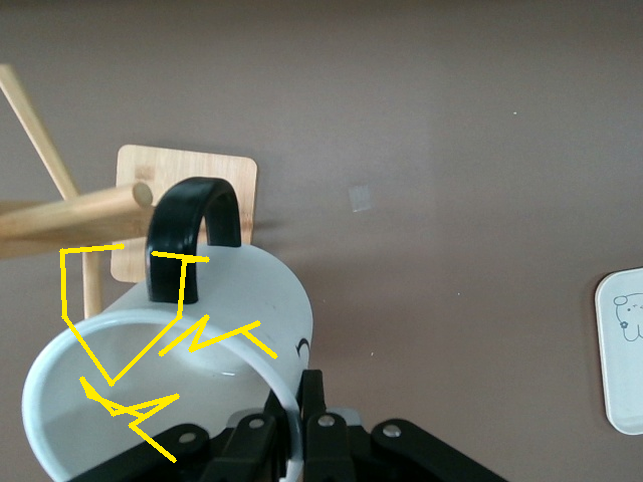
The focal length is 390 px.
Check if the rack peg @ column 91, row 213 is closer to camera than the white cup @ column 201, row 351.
Yes.
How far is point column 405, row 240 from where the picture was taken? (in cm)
47.8 cm.
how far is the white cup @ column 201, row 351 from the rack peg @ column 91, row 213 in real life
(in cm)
9.5 cm.
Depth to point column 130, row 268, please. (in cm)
45.6 cm.
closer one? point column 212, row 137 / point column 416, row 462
Point column 416, row 462.
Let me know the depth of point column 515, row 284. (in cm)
49.0 cm.
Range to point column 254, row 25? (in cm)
44.8 cm.
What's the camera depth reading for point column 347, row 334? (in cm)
48.4 cm.
